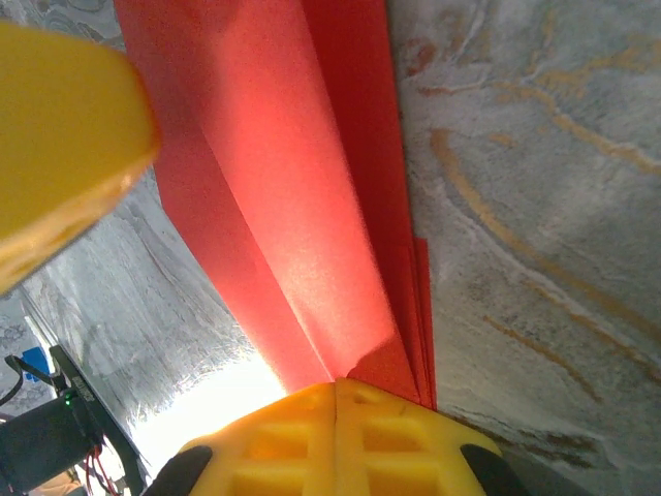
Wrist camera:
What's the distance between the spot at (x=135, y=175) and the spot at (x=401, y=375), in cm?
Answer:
5.8
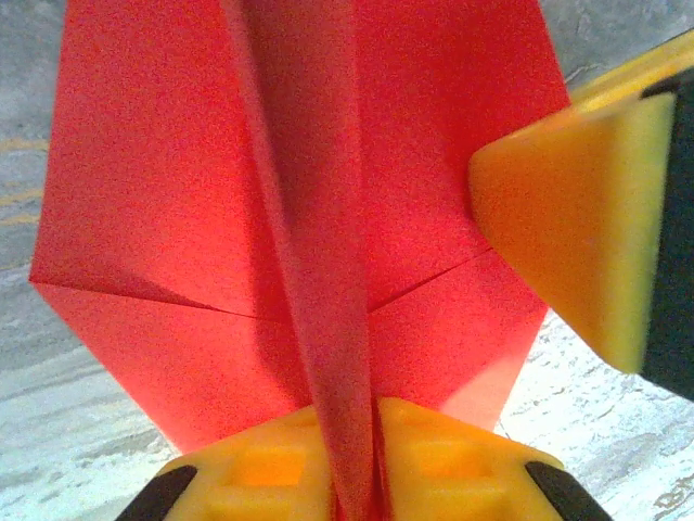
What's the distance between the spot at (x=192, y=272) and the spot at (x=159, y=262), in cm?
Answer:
0.6
